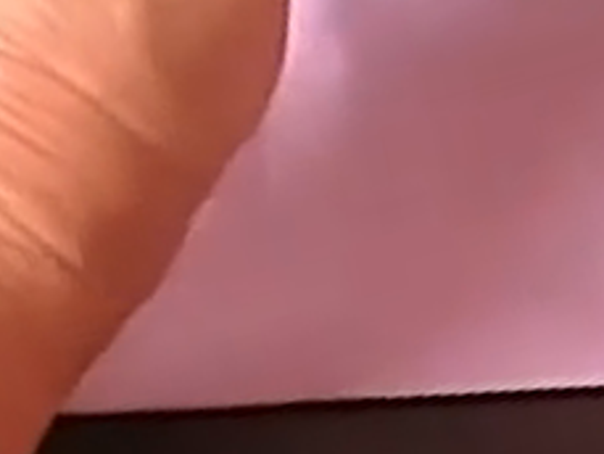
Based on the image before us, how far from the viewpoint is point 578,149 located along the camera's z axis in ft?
1.07

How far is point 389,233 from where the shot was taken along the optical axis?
1.052ft

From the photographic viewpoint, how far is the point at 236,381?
30.4cm

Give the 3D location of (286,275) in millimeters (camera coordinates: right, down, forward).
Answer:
(-2, 8, 316)

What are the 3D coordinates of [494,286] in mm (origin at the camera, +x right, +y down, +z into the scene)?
(30, 9, 316)

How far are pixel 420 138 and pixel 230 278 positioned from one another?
3.9cm

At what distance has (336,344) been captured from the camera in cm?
31.0

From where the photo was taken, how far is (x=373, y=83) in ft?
1.08

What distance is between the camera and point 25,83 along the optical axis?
0.771ft

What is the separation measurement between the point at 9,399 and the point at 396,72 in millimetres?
105

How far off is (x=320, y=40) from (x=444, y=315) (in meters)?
0.05

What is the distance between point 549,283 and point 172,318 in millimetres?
59

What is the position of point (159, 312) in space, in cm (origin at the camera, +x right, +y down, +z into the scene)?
(-2.2, 1.3, 30.9)

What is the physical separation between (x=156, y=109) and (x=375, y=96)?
0.09m

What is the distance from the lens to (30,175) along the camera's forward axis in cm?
23.7

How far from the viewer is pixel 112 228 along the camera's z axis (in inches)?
9.68

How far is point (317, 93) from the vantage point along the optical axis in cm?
32.8
